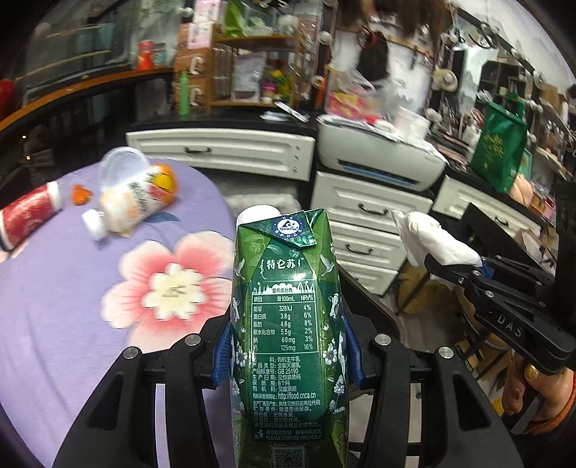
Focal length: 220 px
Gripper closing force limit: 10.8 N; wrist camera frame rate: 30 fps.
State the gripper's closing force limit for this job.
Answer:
10.8 N
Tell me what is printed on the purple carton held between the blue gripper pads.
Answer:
The carton is green, not purple; it has white Chinese text.
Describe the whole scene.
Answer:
A gripper with blue pads holds a green carton with white Chinese text in a cluttered room. To the left is a table with a purple cloth showing a large pink flower, with a few containers on it, and white drawers and crowded shelves stand behind. On the right, another black gripper arm is visible with a person's hand near it.
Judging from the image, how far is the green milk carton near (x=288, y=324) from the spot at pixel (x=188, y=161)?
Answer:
32.1 inches
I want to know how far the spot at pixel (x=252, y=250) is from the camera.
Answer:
3.9 inches
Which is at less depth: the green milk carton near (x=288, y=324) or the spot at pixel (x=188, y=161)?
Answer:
the green milk carton near (x=288, y=324)
